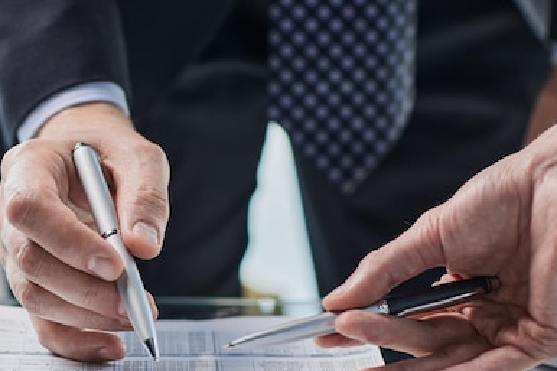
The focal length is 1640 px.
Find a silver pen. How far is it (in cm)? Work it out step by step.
Pixel: (383, 305)
Opposite edges: (227, 345), (498, 282)
Apparent size = √((498 − 227)² + (345 − 282)²) = 278 px
True size ≈ 13.9 cm
Distance from the camera = focal length × true size / apparent size = 1640 × 13.9 / 278 = 82.0 cm
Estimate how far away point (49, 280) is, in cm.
80.7
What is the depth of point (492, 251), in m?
0.843
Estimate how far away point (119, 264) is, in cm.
78.0
